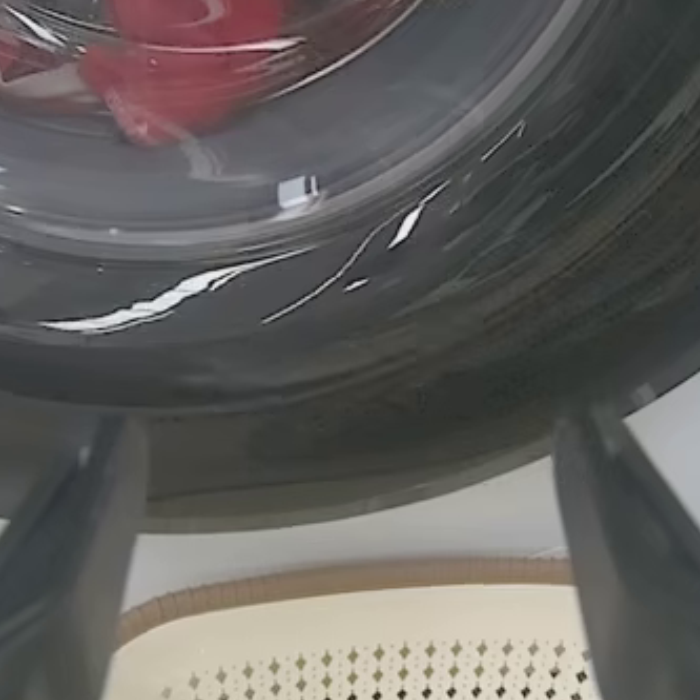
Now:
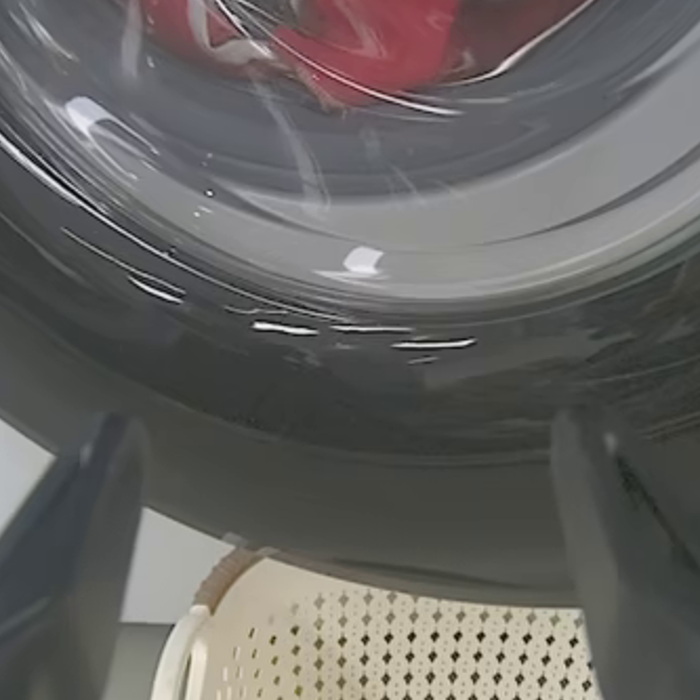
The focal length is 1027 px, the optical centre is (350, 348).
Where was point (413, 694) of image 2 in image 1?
out of view
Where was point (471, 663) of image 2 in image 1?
out of view
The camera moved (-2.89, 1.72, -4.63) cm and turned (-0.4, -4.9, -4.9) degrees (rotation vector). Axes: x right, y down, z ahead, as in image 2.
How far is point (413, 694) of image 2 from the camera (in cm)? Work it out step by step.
Match in image 1: out of view, so can't triangulate
Depth by eye ≈ 58.4 cm
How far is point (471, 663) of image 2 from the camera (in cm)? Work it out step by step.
Match in image 1: out of view, so can't triangulate
Depth by eye ≈ 57.4 cm
